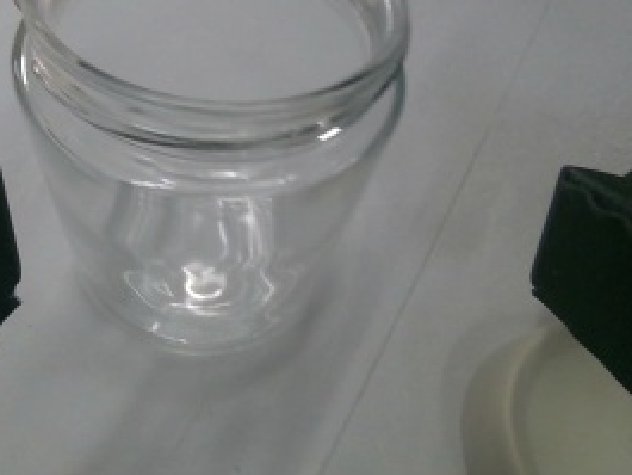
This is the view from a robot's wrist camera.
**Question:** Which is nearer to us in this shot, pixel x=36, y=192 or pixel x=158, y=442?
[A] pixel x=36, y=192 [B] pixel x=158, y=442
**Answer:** B

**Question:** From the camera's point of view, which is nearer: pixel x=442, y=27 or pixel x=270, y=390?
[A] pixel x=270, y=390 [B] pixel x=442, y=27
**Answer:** A

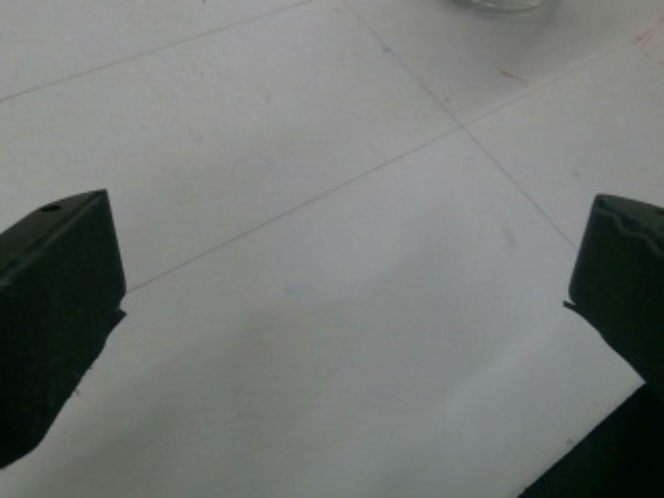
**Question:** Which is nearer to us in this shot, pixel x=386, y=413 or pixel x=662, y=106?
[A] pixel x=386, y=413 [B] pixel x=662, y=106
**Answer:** A

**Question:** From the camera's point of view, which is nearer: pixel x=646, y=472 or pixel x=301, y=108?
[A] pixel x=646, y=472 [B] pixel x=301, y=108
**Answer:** A

